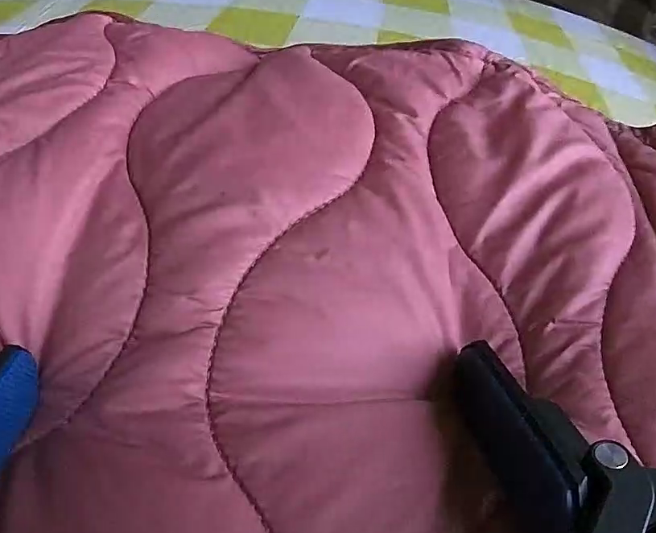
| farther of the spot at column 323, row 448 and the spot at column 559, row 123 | spot at column 559, row 123 |
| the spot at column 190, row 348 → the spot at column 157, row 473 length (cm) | 2.8 |
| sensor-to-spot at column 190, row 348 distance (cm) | 10.3 |
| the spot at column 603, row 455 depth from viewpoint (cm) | 7.5 |
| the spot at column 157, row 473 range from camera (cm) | 8.8 |
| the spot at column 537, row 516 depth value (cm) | 7.7 |
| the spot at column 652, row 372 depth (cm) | 10.8 |
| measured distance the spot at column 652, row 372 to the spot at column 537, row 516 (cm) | 5.7 |
